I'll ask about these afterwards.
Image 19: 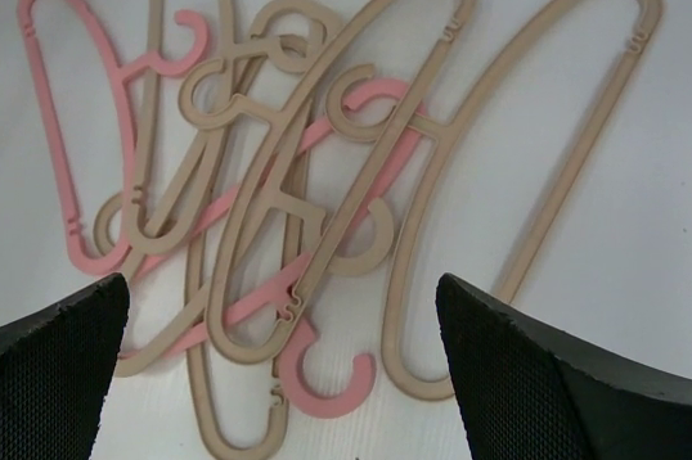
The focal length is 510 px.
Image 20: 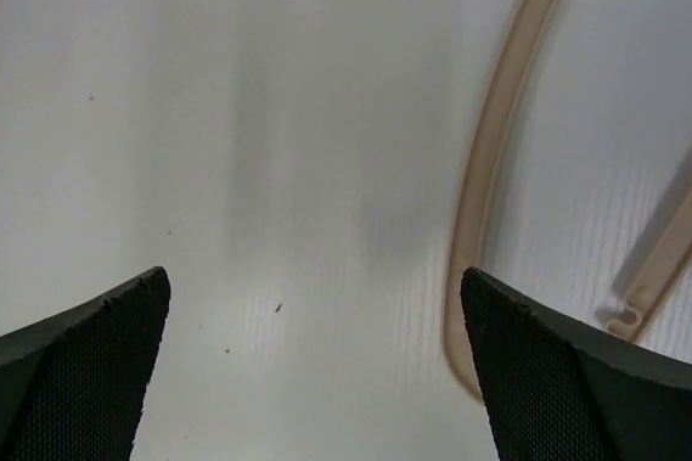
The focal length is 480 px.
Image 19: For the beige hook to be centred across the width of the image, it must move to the right.
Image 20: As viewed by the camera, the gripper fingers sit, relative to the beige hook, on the left.
